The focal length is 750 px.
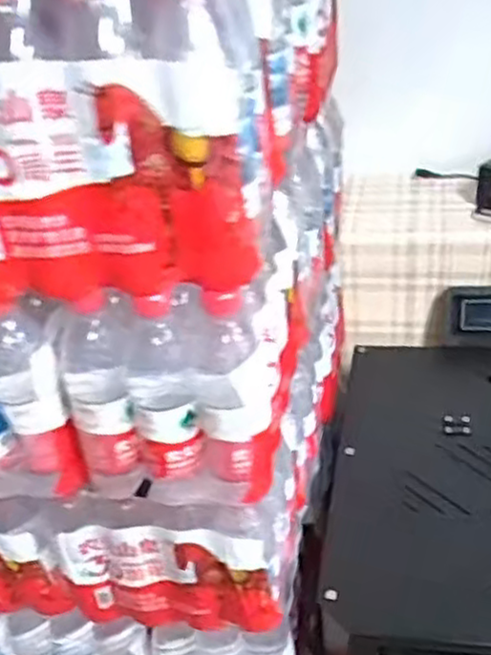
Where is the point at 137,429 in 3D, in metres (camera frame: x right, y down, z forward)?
(-0.100, 0.096, 0.692)

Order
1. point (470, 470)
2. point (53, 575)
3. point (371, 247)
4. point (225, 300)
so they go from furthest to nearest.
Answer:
point (371, 247) → point (470, 470) → point (53, 575) → point (225, 300)

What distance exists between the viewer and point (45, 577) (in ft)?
2.81

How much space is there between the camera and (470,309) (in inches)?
50.02

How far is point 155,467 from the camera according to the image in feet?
2.29

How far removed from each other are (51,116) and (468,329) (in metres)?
0.91

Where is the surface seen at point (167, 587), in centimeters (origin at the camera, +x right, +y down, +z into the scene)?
(-8.9, 29.6, 81.9)

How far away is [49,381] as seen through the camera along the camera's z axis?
0.69 metres

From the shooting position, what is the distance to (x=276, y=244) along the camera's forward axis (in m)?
0.79

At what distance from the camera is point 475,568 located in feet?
2.82

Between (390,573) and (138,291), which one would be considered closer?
(138,291)

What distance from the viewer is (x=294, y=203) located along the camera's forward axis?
0.88m

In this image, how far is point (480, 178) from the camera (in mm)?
1351

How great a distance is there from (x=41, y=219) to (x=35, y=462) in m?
0.26

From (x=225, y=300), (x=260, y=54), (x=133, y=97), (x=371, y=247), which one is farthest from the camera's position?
(x=371, y=247)

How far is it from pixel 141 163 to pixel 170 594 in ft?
1.64

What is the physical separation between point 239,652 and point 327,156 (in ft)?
2.24

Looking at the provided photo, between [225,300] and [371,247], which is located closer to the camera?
[225,300]

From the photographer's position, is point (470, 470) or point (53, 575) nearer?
point (53, 575)

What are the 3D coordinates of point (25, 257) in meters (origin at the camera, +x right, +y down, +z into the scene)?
(-0.169, -0.051, 0.598)

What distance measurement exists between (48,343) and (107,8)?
28.7cm

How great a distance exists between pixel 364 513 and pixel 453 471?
16.3cm

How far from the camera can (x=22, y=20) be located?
0.54 metres
